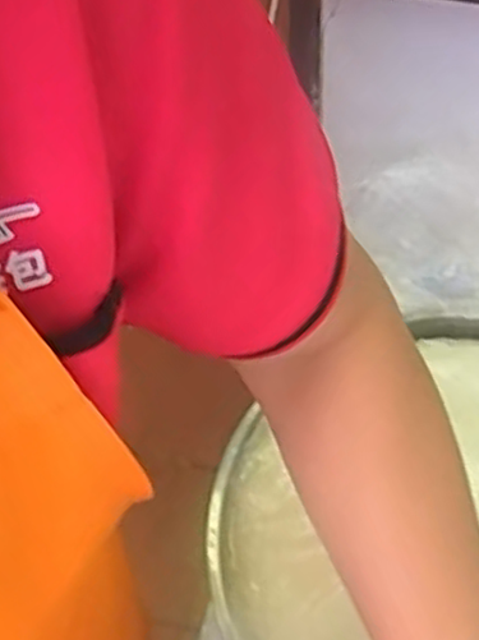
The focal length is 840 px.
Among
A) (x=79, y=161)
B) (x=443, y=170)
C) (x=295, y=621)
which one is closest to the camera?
(x=79, y=161)

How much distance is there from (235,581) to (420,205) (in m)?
0.337

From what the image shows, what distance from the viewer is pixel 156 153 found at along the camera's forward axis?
243 millimetres

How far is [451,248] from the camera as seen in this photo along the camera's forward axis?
0.702 m

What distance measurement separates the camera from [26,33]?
0.207 meters

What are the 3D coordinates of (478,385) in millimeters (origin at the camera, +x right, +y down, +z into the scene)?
(193, 53, 662)

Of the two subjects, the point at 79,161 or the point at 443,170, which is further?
the point at 443,170

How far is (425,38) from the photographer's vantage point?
24.61 inches

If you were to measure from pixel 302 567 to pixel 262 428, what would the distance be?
12.7 cm

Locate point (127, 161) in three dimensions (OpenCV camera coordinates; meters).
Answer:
(-0.030, -0.044, 0.237)

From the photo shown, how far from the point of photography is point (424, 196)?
694 mm

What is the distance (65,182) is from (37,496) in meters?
0.087

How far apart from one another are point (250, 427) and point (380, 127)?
10.40 inches

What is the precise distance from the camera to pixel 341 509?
14.98 inches

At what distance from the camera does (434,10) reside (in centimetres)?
60.5

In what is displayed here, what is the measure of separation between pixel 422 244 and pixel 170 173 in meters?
0.485

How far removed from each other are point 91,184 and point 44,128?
0.020 m

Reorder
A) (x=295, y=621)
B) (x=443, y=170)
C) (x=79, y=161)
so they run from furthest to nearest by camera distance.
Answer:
(x=443, y=170)
(x=295, y=621)
(x=79, y=161)

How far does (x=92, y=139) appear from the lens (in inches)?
8.86

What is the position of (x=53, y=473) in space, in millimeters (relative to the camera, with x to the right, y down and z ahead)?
(-51, 43, 243)

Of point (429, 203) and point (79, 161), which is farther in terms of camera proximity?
point (429, 203)

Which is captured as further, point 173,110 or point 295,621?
point 295,621

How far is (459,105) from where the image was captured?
658 millimetres
